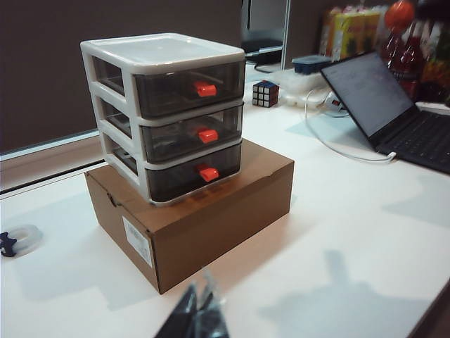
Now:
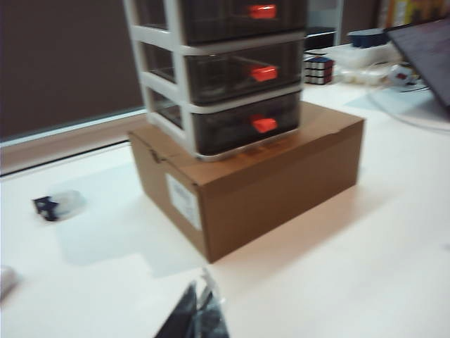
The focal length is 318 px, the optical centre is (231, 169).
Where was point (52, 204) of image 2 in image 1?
[12, 241]
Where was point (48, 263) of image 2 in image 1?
[12, 300]
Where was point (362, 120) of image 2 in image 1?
[292, 162]
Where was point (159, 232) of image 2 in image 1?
[115, 265]
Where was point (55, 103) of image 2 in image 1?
[6, 128]
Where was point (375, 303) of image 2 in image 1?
[294, 323]
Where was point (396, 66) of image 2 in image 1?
[332, 93]
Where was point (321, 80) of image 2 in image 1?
[267, 103]
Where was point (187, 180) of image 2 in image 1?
[141, 226]
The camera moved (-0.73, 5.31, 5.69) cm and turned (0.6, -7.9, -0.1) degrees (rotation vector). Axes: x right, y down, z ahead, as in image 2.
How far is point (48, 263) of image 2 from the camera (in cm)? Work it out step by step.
Same point in image 1: (12, 300)
Lens distortion: small
Corrected for the turn = (12, 300) rotated by (-0.6, 7.9, 0.1) degrees = (70, 293)
Parallax in y = 293 - 263 = 30 px
Pixels from centre = 293 - 169 = 124 px
Depth = (focal length * move down - pixels from centre * move ahead) / parallax = (318 * 5.31 - 124 * 5.69) / 30 = (1688.58 - 705.56) / 30 = 983.02 / 30 = 32.8 cm
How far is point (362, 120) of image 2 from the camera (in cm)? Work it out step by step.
Same point in image 1: (292, 162)
Lens distortion: small
Corrected for the turn = (292, 162) rotated by (-0.6, 7.9, 0.1) degrees = (339, 165)
Parallax in y = 165 - 120 = 45 px
Pixels from centre = 165 - 169 = -4 px
Depth = (focal length * move down - pixels from centre * move ahead) / parallax = (318 * 5.31 - (-4) * 5.69) / 45 = (1688.58 - (-22.76)) / 45 = 1711.34 / 45 = 38.0 cm
